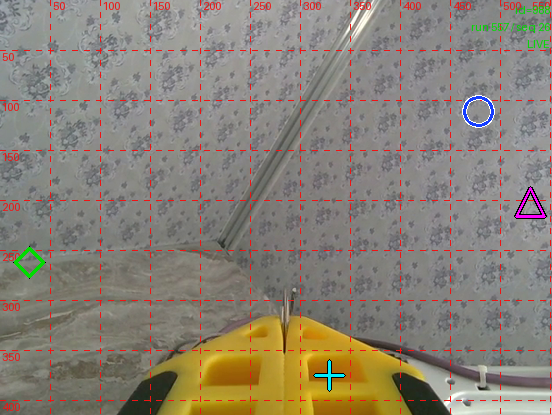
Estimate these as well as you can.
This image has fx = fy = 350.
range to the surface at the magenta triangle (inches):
24.2
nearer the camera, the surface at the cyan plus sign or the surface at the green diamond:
surface at the cyan plus sign
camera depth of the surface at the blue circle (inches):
26.0
